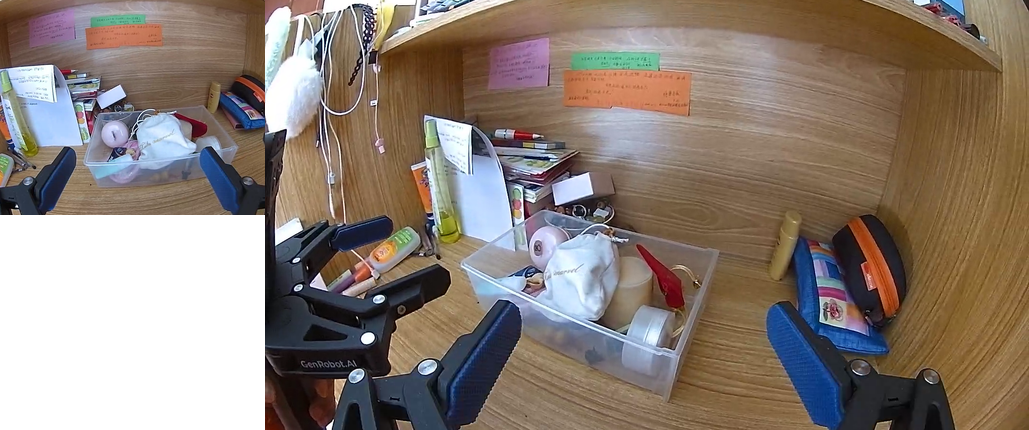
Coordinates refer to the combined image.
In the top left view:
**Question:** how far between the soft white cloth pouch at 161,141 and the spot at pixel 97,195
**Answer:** approximately 15 cm

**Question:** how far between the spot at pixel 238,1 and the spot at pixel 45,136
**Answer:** approximately 59 cm

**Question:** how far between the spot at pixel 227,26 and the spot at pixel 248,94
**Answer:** approximately 23 cm

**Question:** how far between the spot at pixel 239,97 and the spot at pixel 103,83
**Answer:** approximately 43 cm

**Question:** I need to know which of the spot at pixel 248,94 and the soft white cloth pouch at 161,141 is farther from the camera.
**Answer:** the spot at pixel 248,94

